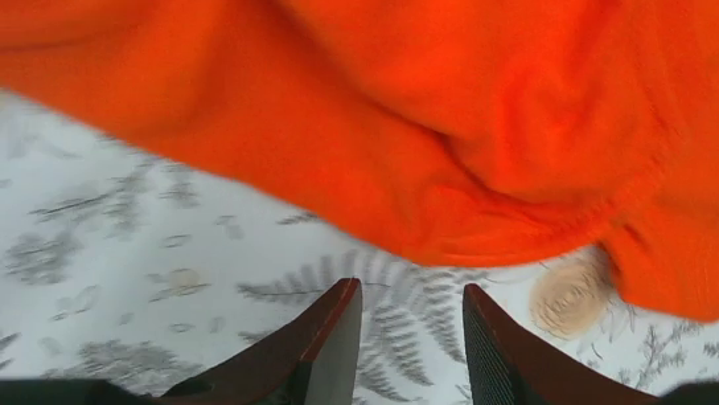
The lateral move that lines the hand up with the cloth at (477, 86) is 2.1 cm right.
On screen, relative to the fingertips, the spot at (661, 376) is lower.
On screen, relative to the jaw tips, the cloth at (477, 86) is higher.
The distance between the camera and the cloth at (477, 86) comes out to 15.9 cm.
